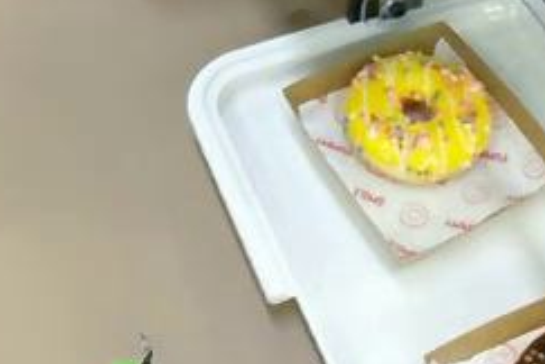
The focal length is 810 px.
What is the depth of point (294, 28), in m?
0.589
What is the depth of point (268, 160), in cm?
51.1
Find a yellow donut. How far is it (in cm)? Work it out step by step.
Location: (416, 111)
Opposite edges: (346, 96), (488, 141)
Size in pixels = √((488 − 346)² + (141 − 96)²) = 149 px
Physical size ≈ 9.4 cm
Depth = focal length × physical size ÷ size in pixels = 810 × 9.4 ÷ 149 = 51.1 cm
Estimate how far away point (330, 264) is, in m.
0.474
